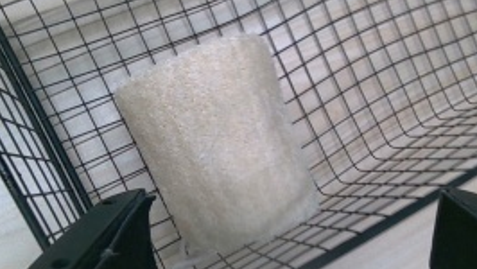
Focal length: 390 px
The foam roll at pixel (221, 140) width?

2.3 in

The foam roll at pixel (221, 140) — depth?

5.5 in

